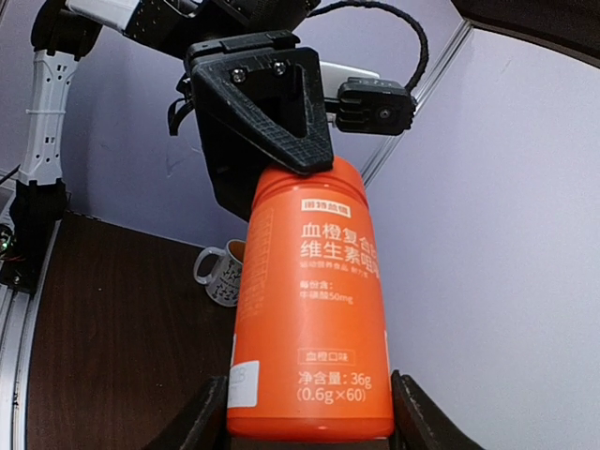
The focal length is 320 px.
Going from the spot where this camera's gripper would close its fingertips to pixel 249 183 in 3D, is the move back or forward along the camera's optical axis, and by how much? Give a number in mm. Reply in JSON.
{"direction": "forward", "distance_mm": 92}

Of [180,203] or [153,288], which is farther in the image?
[180,203]

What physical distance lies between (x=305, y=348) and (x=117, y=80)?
66.1cm

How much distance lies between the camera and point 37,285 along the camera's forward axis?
37.5 cm

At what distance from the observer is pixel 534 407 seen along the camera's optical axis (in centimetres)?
43.9

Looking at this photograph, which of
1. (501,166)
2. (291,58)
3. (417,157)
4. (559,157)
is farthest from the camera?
(417,157)

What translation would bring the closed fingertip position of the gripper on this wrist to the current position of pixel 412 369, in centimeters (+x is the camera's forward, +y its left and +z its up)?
(58.5, -25.6, -29.7)

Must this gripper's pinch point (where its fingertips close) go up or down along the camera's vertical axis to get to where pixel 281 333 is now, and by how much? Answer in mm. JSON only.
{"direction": "up", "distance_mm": 25}

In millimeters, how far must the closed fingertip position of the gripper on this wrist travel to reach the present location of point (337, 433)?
27

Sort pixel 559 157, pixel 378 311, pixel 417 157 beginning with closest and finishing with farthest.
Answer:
pixel 378 311
pixel 559 157
pixel 417 157

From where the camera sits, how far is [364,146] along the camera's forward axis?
898 mm

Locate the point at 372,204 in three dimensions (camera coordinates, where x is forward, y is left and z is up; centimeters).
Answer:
(91.6, -19.9, 5.2)

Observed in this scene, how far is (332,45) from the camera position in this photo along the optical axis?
0.672 metres

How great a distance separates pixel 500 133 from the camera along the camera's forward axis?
65.8cm

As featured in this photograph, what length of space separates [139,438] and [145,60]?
25.59 inches

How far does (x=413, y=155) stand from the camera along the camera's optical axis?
848 mm

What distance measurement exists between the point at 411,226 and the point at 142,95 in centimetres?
71.0

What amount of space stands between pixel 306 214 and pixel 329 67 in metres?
0.136

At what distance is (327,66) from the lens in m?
0.195

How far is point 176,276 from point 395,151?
0.686 meters

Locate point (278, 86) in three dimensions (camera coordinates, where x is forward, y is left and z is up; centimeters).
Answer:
(14.9, 1.3, 6.8)

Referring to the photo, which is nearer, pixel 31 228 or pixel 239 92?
pixel 239 92

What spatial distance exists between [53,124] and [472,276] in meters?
0.834

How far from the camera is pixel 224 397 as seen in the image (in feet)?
0.270

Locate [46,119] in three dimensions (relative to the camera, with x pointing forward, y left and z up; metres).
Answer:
(0.326, 0.360, 0.144)

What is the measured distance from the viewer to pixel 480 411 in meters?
0.520
